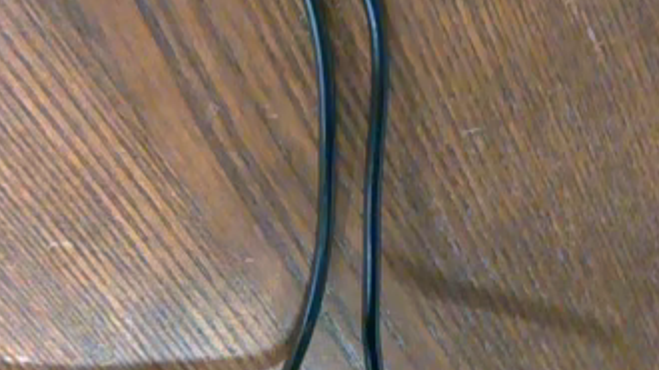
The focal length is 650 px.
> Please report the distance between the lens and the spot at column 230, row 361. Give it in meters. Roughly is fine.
0.15
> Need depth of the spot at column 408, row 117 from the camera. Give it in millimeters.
137
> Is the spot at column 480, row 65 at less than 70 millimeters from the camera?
no
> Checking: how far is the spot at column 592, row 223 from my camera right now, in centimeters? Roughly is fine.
15
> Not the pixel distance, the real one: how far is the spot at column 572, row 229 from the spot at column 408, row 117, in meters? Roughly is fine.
0.05
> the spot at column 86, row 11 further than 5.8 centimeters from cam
yes
